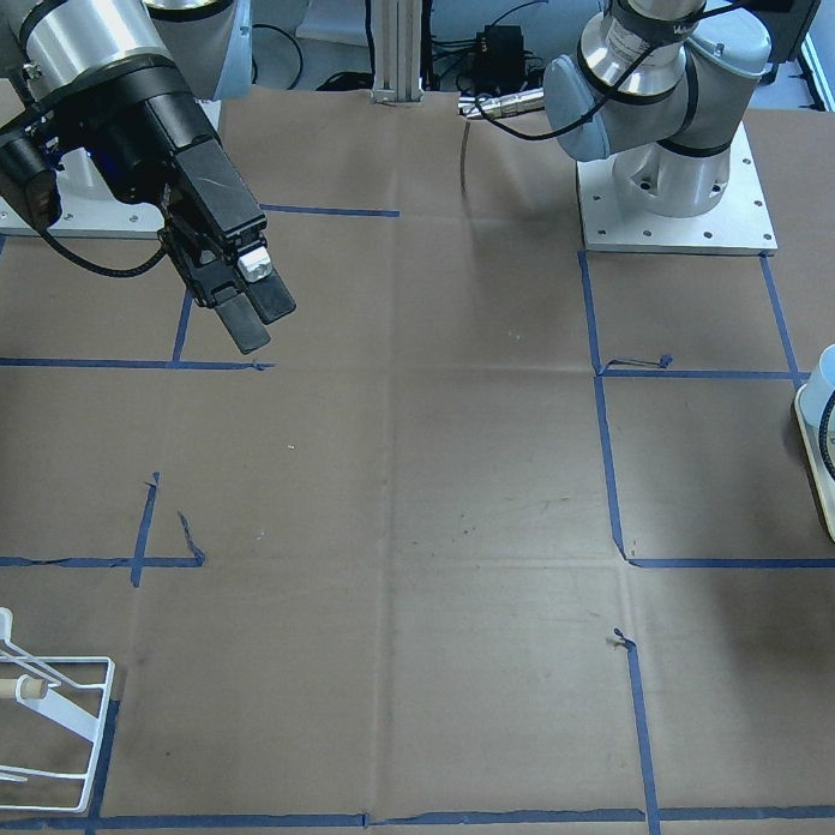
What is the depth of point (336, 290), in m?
1.025
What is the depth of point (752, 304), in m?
1.045
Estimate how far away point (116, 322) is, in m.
0.987
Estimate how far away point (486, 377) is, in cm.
97.4
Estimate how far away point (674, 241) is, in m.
1.081
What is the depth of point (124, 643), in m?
0.800
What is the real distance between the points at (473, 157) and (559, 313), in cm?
27.2
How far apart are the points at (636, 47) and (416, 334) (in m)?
0.384
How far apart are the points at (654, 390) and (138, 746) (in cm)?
65.7
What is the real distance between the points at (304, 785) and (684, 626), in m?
0.393
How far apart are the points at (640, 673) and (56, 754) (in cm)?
54.1
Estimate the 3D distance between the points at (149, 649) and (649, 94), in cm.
75.4
